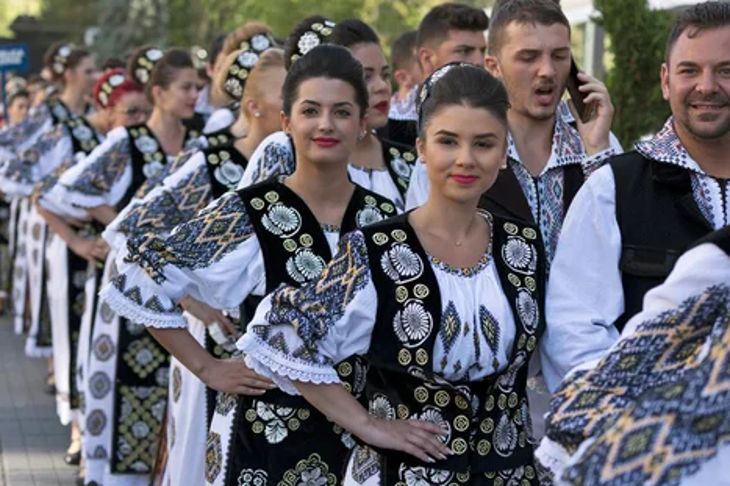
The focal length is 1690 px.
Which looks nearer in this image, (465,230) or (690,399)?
(690,399)

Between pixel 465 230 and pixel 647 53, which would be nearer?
pixel 465 230

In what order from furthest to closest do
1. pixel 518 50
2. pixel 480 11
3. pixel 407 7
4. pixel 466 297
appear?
pixel 407 7 > pixel 480 11 > pixel 518 50 > pixel 466 297

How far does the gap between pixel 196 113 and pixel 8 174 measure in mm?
1907

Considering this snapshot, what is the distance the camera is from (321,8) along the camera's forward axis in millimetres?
20756

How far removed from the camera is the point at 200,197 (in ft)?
20.3

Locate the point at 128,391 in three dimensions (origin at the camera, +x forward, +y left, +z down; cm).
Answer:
(828, 115, 73)

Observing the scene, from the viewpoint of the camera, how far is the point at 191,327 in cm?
642

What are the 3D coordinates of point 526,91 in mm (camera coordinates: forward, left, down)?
(5038, -480, -452)

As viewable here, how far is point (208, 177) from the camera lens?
246 inches

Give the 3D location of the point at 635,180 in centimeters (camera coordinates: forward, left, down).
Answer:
(422, -68, -16)

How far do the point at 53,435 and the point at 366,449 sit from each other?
21.4 feet

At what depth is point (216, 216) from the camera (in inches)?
195

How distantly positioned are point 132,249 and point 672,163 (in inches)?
68.0

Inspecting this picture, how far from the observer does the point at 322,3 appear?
68.8 ft

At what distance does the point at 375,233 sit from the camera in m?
4.06

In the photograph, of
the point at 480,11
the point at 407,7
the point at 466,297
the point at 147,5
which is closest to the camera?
the point at 466,297

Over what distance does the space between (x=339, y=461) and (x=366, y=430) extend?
88 cm

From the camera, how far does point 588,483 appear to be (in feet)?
8.24

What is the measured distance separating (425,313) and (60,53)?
388 inches

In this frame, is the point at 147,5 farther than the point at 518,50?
Yes

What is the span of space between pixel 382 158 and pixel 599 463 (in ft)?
10.1

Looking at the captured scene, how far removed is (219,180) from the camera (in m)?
6.25
